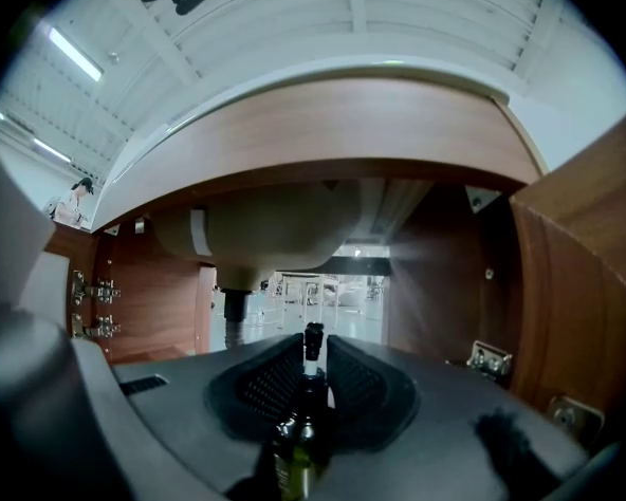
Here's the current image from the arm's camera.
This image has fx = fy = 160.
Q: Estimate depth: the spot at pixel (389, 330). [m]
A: about 0.289 m
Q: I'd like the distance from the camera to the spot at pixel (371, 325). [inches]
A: about 54.1 in
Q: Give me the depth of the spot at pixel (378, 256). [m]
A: about 0.393 m
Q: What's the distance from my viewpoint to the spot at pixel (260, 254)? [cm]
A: about 18.7 cm
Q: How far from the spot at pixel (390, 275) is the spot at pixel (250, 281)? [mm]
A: about 288 mm
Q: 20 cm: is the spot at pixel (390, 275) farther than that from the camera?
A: yes
